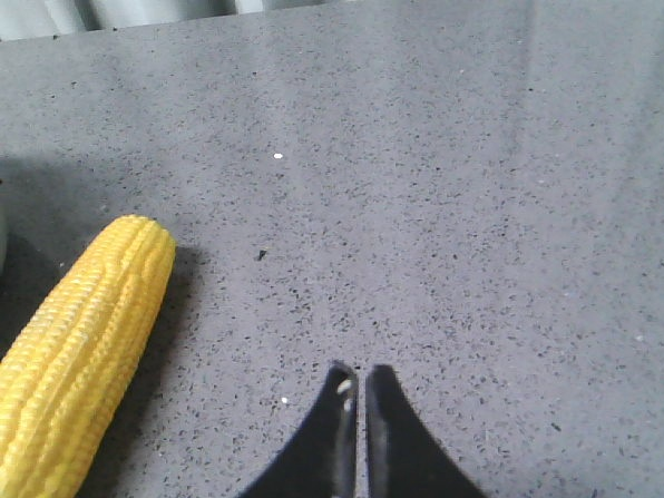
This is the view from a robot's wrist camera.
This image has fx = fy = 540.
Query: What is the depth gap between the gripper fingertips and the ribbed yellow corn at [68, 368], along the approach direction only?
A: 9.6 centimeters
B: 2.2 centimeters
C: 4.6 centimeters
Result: A
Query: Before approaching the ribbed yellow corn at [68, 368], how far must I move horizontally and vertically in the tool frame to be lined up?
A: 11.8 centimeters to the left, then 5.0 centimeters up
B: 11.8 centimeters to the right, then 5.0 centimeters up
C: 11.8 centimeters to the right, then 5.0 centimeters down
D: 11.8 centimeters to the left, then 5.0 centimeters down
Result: D
